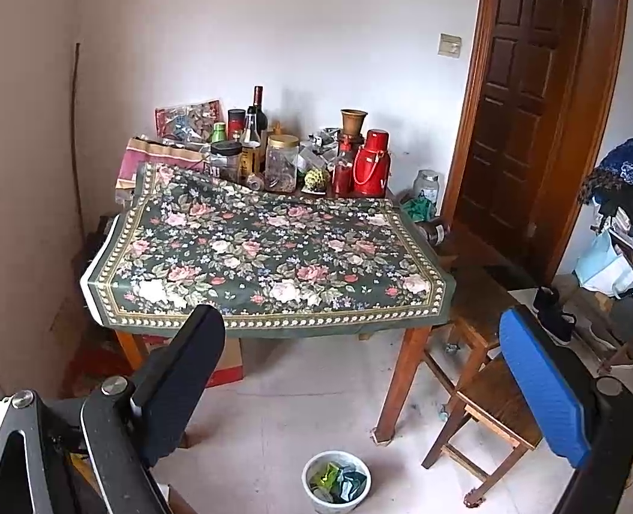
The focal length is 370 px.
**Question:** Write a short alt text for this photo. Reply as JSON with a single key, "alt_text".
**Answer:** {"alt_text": "A table with a floral cloth, crowded with bottles and jars along the back, seen between two gripper fingers"}

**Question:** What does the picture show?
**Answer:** It shows a room with a cloth-covered table holding bottles and jars, with wooden stools beside it and a brown door behind.

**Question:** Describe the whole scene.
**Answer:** A wooden table covered with a dark green floral cloth stands near a white wall, with bottles, jars and a red flask crowded along its back edge. Wooden stools are to its right, near a brown door, and a small white bin sits on the floor in front. Two dark gripper fingers, one with a blue pad, reach in from the bottom corners.

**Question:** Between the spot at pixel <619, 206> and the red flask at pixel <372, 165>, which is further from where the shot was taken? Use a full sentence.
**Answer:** From the camera's viewpoint, the farther of the red flask at pixel <372, 165> and the spot at pixel <619, 206> is the spot at pixel <619, 206>.

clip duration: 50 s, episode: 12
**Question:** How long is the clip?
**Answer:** The clip is 50 s long.

